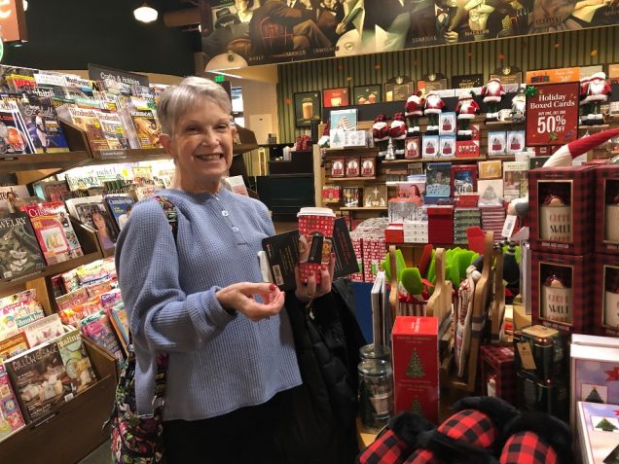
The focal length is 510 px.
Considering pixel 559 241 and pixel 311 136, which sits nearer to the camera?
pixel 559 241

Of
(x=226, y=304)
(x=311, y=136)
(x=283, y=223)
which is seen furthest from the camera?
(x=311, y=136)

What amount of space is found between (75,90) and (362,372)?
264 cm

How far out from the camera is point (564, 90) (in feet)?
9.08

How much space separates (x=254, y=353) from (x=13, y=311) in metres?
1.86

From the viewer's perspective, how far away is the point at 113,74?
3879 mm

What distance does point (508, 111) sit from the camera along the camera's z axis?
16.0ft

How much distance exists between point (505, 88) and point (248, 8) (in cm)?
318

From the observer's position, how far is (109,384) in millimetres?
2832

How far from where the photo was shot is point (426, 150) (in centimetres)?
527

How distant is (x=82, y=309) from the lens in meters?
2.90

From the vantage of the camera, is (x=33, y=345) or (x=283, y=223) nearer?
(x=33, y=345)

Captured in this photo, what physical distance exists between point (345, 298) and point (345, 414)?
1.20ft

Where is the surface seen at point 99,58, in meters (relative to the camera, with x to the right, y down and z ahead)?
(-4.04, -3.33, 9.84)

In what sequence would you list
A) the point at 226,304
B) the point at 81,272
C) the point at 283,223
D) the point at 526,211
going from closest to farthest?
1. the point at 226,304
2. the point at 526,211
3. the point at 81,272
4. the point at 283,223

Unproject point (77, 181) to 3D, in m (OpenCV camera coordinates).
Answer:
(-1.47, -0.32, 3.23)

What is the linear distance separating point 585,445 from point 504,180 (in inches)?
142

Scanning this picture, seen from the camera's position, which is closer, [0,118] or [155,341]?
[155,341]

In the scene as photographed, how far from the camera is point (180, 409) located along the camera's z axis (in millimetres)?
1346

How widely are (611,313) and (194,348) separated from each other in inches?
40.5

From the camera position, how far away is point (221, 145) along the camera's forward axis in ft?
4.74

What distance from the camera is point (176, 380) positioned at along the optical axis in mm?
1350

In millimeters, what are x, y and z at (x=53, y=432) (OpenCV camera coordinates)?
(-1276, 997, 2550)
